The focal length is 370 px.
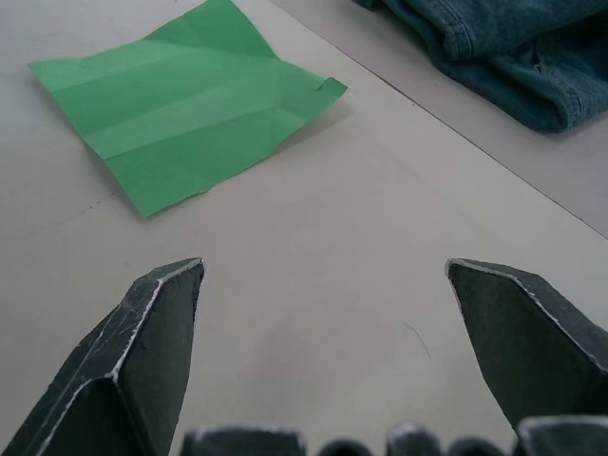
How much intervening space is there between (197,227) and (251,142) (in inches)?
2.50

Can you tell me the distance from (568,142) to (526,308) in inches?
11.20

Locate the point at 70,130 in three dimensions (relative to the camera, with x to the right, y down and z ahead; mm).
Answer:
(-142, -57, 223)

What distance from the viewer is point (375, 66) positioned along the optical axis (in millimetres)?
303

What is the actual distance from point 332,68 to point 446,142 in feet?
0.346

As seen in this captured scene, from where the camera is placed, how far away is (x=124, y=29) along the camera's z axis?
0.288m

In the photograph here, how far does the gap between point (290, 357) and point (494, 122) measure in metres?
0.245

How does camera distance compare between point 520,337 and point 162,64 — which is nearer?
point 520,337

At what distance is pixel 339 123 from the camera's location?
0.822 feet

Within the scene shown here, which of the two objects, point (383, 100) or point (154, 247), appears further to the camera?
point (383, 100)

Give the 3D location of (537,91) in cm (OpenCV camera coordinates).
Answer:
(17.6, -10.1, 27.8)

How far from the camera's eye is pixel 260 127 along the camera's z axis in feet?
0.752

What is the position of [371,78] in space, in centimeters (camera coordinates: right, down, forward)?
(5.3, -11.6, 29.2)

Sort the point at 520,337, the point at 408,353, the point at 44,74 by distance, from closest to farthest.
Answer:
the point at 520,337
the point at 408,353
the point at 44,74

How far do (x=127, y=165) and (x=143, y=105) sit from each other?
0.160 feet

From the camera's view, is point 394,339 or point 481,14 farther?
point 481,14

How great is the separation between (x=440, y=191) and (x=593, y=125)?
186 millimetres

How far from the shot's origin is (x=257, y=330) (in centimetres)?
15.9

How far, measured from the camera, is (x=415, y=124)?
266 mm

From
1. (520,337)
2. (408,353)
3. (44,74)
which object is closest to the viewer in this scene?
(520,337)

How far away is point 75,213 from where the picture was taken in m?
0.188

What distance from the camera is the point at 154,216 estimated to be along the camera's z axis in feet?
0.629

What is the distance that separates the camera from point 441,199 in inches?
8.79
